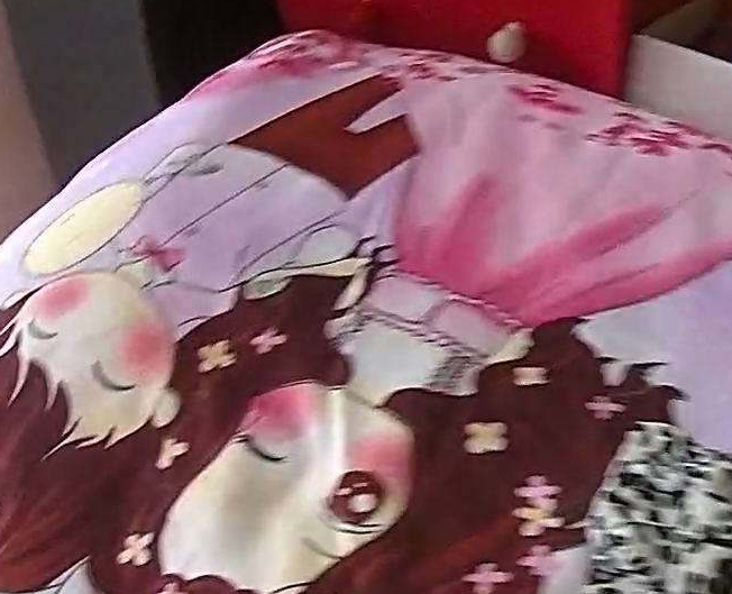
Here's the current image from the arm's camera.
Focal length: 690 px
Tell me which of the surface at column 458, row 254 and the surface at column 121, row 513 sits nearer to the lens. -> surface at column 121, row 513
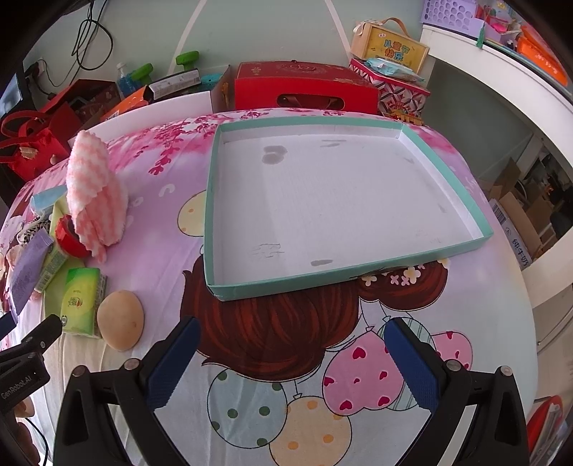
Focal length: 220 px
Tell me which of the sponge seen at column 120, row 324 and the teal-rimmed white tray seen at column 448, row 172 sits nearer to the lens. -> sponge
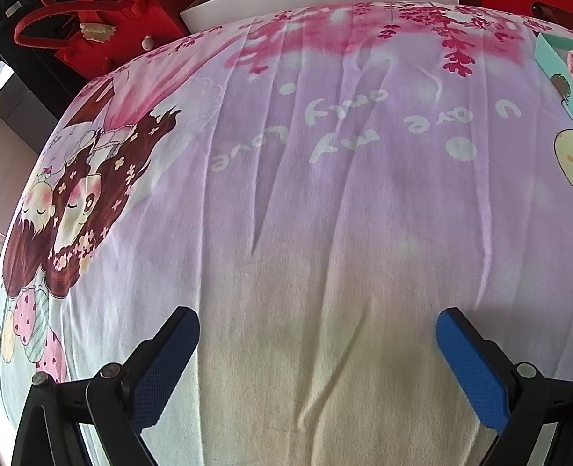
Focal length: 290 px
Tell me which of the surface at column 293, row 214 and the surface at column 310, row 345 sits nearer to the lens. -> surface at column 310, row 345
